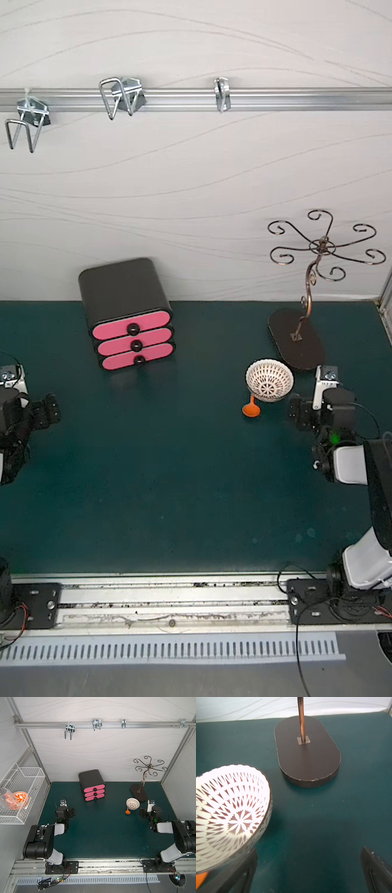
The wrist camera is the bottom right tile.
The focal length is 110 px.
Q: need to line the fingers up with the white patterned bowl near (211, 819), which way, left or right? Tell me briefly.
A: Left!
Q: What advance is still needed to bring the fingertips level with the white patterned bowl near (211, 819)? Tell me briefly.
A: About 53 millimeters, forward only.
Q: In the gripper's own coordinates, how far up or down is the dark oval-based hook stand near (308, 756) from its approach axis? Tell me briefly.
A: Estimate: 48 millimeters up.
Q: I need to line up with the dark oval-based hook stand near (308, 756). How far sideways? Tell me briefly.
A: Best guess: 3 millimeters right.
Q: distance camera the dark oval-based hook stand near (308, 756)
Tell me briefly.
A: It's 234 millimeters away.
